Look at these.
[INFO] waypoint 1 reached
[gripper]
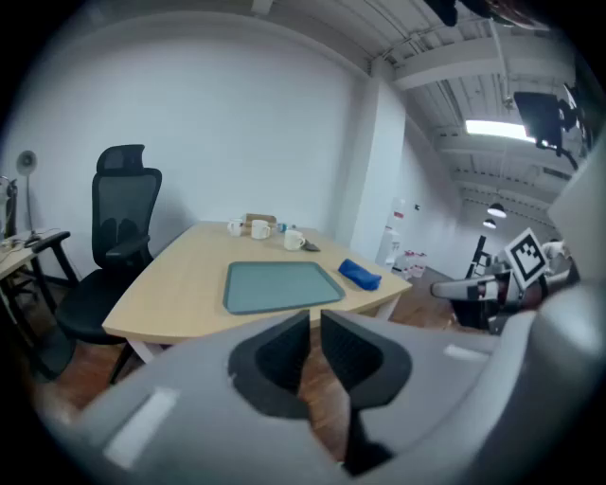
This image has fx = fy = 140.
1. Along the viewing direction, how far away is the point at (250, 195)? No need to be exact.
About 105 centimetres.
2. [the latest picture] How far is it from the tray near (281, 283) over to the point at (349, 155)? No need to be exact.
About 145 centimetres.
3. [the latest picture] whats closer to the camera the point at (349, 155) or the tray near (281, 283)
The tray near (281, 283).
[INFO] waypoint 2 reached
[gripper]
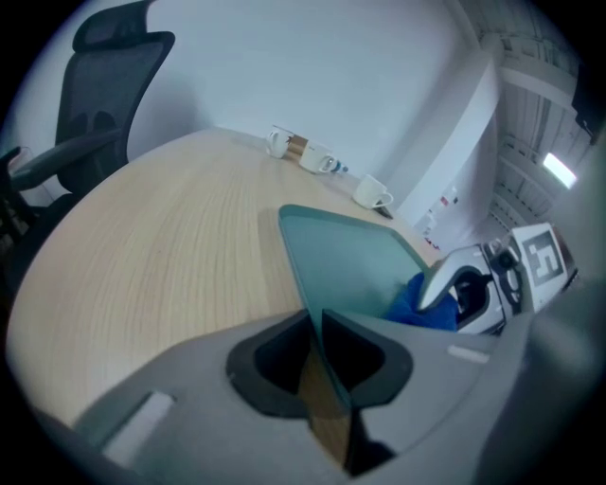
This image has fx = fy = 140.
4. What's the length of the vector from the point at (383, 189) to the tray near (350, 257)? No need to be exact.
About 32 centimetres.
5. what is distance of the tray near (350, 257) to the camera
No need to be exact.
About 20 centimetres.
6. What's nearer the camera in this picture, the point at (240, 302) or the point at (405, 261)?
The point at (240, 302).
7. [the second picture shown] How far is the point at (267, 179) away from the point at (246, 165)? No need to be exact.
About 7 centimetres.
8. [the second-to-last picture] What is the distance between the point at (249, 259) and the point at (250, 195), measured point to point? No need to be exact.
About 70 centimetres.
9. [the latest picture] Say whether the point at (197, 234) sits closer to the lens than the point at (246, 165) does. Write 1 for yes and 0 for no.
1
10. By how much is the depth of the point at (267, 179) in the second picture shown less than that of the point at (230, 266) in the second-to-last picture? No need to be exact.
17 centimetres.
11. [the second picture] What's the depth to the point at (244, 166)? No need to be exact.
About 28 centimetres.
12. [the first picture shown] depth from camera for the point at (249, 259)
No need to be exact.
About 53 centimetres.
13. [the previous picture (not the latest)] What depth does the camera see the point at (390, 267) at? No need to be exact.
About 183 centimetres.
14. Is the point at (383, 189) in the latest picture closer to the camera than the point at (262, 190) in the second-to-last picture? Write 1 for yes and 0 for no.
1
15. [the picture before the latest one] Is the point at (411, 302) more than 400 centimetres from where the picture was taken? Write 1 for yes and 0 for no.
0
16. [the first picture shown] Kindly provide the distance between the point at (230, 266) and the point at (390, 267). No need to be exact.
About 204 centimetres.
